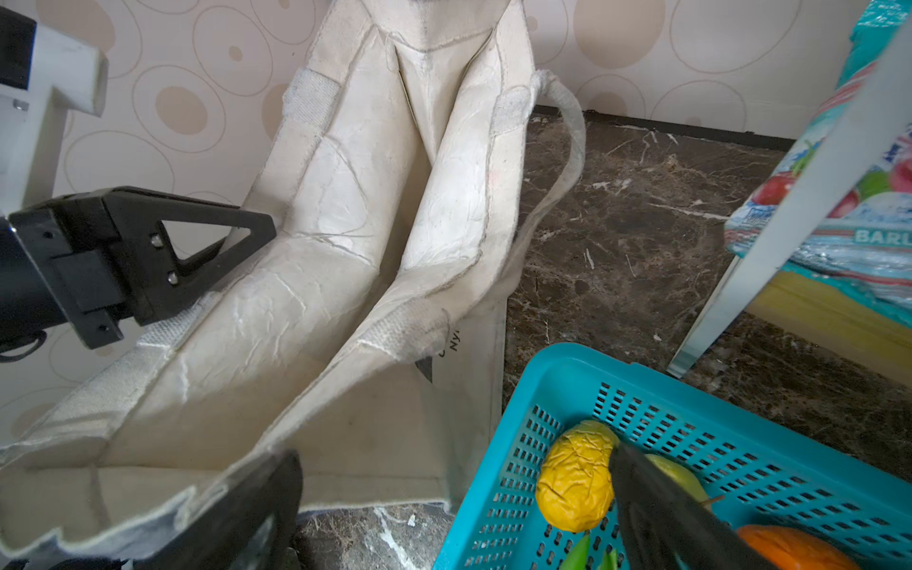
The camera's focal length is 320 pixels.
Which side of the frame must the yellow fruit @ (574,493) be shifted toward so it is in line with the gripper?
Left.
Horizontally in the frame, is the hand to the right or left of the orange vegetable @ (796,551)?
Left.
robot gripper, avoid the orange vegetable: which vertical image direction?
Up.
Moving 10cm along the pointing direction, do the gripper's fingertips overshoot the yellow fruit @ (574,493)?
Yes.
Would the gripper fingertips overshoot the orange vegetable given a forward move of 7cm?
Yes.
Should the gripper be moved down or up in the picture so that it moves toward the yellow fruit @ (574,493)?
Down.
